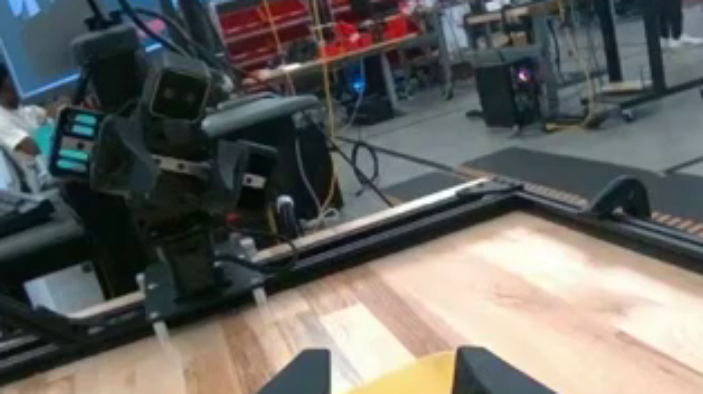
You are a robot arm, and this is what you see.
> Estimate depth: the point at 124,50.
62.7 cm
> nearer the camera? the point at 5,256 or the point at 520,366
the point at 520,366
> I want to know how far the point at 424,263 is from the point at 536,122.
448.6 cm
> Identify whichever of the point at 444,32 and the point at 424,263 lies farther from the camera.
the point at 444,32
